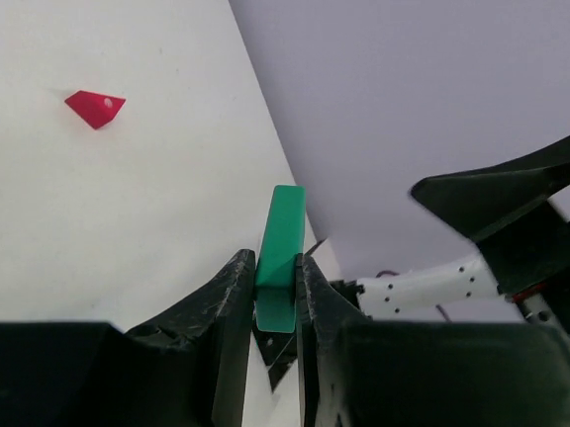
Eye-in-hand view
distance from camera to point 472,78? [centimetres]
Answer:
70.7 centimetres.
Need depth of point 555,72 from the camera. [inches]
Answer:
Looks like 25.8 inches.
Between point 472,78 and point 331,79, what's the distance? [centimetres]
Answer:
Somewhere around 27.1 centimetres.
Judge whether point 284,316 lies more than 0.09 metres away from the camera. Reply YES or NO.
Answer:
YES
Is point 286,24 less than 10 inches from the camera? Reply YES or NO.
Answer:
NO
